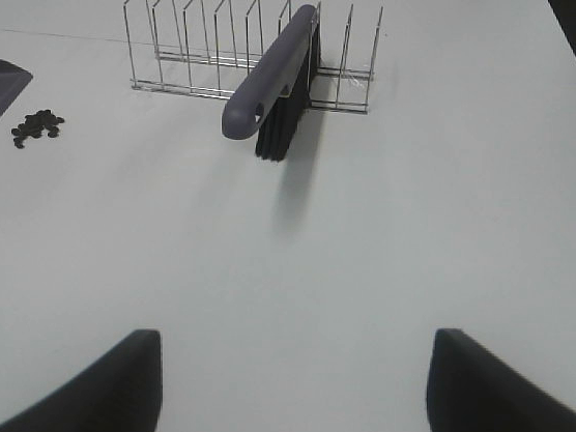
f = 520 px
The TCP must translate sideways to align with the brush at x=269, y=78, by 1.5 centimeters left.
To be level with the brush at x=269, y=78, the gripper must still advance 36.2 centimeters.
